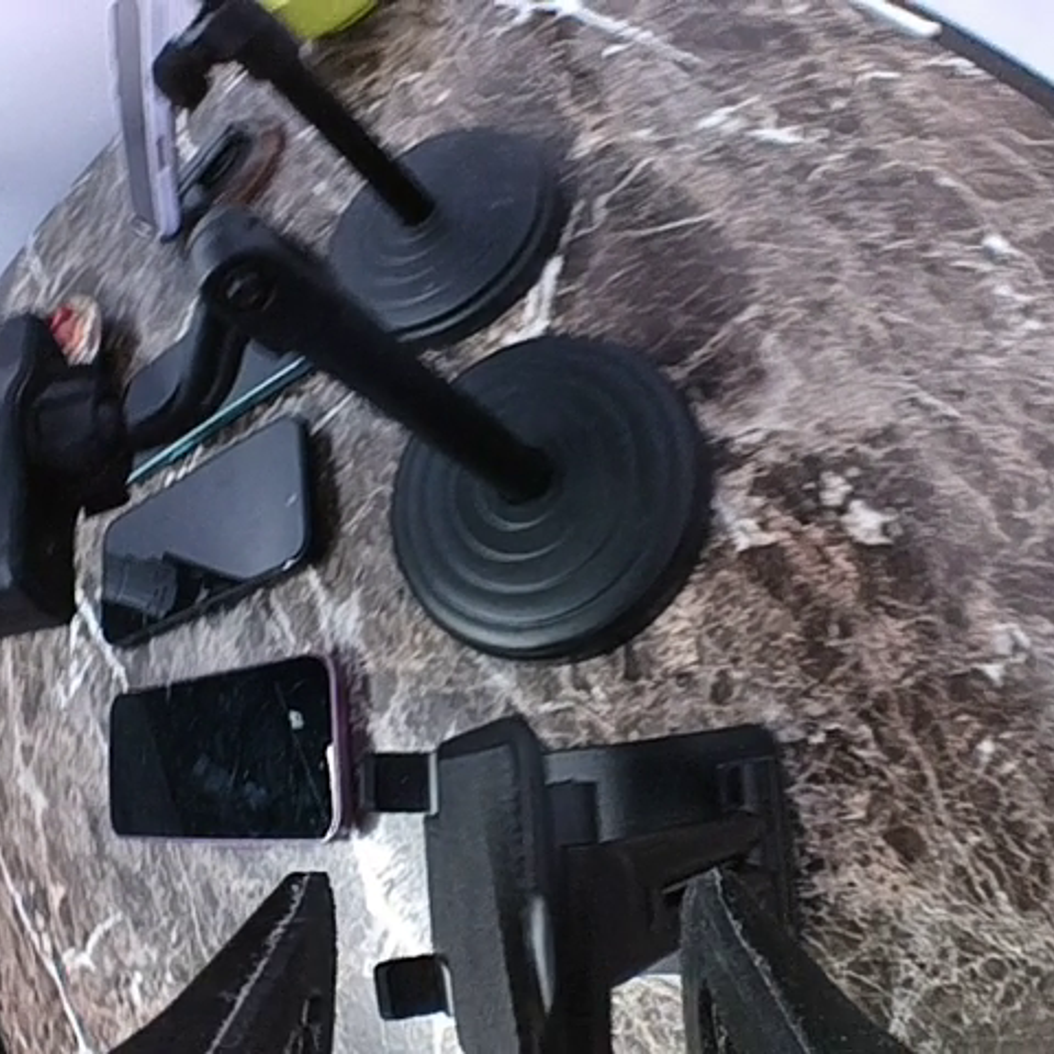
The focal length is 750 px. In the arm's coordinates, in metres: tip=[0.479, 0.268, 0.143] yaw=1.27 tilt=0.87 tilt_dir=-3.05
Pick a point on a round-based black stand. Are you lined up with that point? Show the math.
Round-based black stand: at (554, 576)
Spot straight below the gripper: (519, 906)
Error right in the picture ≈ -0.034 m (measured in the arm's xy plane; from this camera angle, the point appears right of the landing spot)
Error up in the picture ≈ 0.080 m
Picture right, in the arm's axes = (cos(yaw), sin(yaw)) = (cos(1.27), sin(1.27)) = (0.296, 0.955)
Picture up, in the arm's axes = (-sin(yaw), cos(yaw)) = (-0.955, 0.296)
Move = error right × picture right + error up × picture up = -0.034 × (0.296, 0.955) + 0.080 × (-0.955, 0.296) = (-0.086, -0.009) m
New position = tip + move = (0.479, 0.268) + (-0.086, -0.009) = (0.393, 0.259) m
Length of the move = √((-0.086)² + (-0.009)²) = 0.086 m
Lined up (within 0.02 m)? 0.086 ≥ 0.02, so no
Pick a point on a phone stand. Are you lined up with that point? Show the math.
Phone stand: at (451, 229)
Spot straight below the gripper: (519, 906)
Error right in the picture ≈ -0.071 m
Error up in the picture ≈ 0.226 m
Picture right, in the arm's axes = (cos(yaw), sin(yaw)) = (cos(1.27), sin(1.27)) = (0.296, 0.955)
Picture up, in the arm's axes = (-sin(yaw), cos(yaw)) = (-0.955, 0.296)
Move = error right × picture right + error up × picture up = -0.071 × (0.296, 0.955) + 0.226 × (-0.955, 0.296) = (-0.237, -0.001) m
New position = tip + move = (0.479, 0.268) + (-0.237, -0.001) = (0.242, 0.267) m
Length of the move = √((-0.237)² + (-0.001)²) = 0.237 m
Lined up (within 0.02 m)? 0.237 ≥ 0.02, so no
